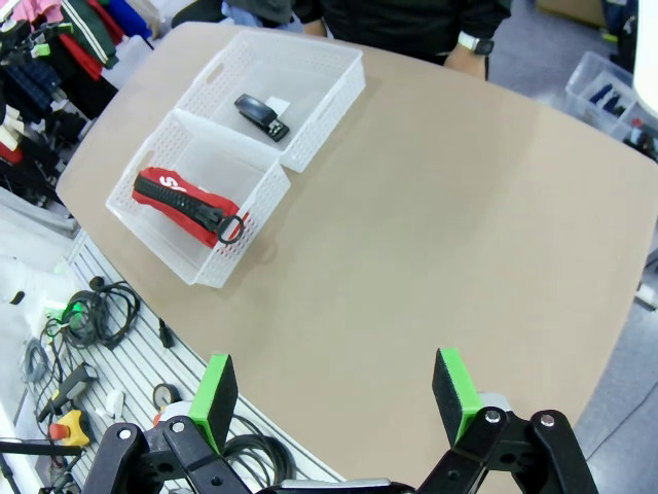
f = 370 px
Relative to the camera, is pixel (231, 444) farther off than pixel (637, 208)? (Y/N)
Y

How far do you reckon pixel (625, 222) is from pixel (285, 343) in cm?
49.5 cm

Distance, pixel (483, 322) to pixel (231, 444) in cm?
46.3 cm

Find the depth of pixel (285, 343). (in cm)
48.6 cm

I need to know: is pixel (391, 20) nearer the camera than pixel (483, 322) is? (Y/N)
N

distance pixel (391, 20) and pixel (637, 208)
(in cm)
52.7 cm

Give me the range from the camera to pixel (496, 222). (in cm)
45.0 cm

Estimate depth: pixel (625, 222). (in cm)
39.0 cm

